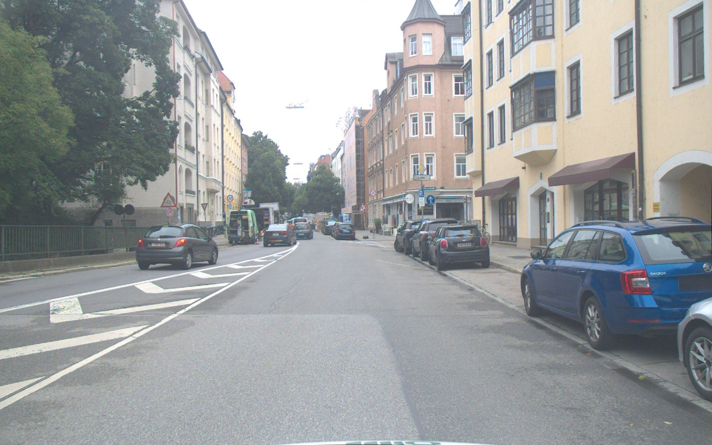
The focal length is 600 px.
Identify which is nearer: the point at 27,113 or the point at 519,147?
the point at 27,113

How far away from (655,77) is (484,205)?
1711 centimetres

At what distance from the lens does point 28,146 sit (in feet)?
64.3

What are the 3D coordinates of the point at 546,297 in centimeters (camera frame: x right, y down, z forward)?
(278, 113, 902)

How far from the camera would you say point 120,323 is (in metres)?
9.30

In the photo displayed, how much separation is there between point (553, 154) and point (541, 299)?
1607 cm

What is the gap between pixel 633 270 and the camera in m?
6.57

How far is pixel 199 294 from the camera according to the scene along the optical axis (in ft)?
42.8

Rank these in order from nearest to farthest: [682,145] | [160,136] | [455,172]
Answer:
[682,145]
[160,136]
[455,172]

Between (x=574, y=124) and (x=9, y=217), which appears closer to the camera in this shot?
(x=574, y=124)

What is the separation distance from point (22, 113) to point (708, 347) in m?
19.8

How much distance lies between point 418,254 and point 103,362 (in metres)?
21.3

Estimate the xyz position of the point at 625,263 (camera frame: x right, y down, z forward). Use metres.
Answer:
(3.03, 0.49, 6.89)

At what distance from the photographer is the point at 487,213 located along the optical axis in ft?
111

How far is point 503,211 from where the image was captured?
32796mm

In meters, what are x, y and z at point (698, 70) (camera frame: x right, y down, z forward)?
(8.80, -3.71, 15.67)

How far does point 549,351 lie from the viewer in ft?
23.6

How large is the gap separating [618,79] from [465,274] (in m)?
8.09

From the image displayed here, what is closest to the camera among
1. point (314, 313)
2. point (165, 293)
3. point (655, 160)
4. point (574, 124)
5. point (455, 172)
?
point (314, 313)

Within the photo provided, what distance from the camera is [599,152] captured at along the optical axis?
2078 centimetres

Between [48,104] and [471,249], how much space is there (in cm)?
1518

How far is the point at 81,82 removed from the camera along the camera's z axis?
2725 centimetres

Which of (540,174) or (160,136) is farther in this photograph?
(160,136)
